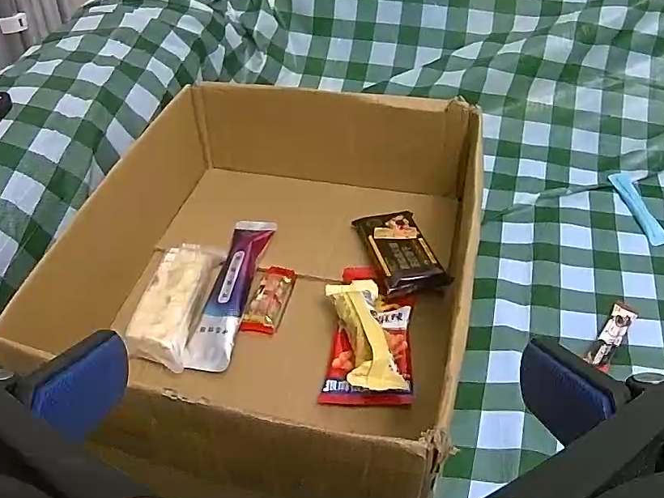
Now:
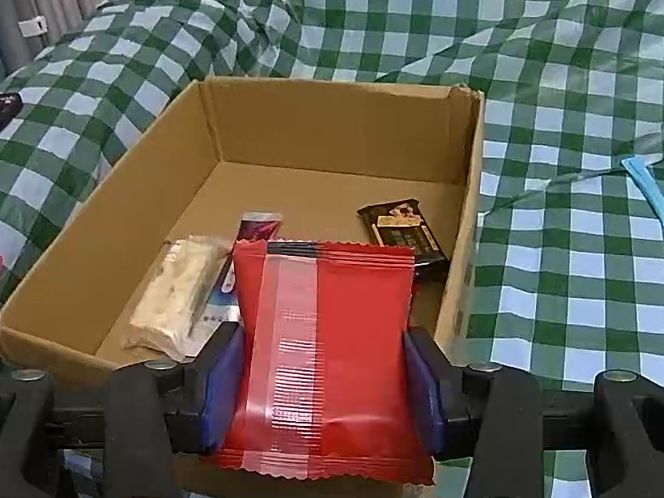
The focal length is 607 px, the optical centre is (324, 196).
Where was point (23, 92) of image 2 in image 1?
[12, 92]
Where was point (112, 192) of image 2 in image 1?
[106, 199]
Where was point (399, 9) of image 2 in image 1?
[388, 19]
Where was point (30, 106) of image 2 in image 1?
[19, 106]
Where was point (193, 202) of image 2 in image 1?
[182, 209]
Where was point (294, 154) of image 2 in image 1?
[285, 163]
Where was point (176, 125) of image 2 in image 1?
[169, 131]
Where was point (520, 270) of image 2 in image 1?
[512, 284]
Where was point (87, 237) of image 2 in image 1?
[82, 245]
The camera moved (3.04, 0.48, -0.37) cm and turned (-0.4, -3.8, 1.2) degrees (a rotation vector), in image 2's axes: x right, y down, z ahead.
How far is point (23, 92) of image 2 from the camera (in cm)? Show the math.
Match in image 1: (12, 92)
Lens distortion: too large to triangulate
Estimated depth ≈ 52.3 cm
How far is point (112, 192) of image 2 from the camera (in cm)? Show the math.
Match in image 1: (106, 199)
Lens distortion: too large to triangulate
Estimated depth ≈ 45.7 cm
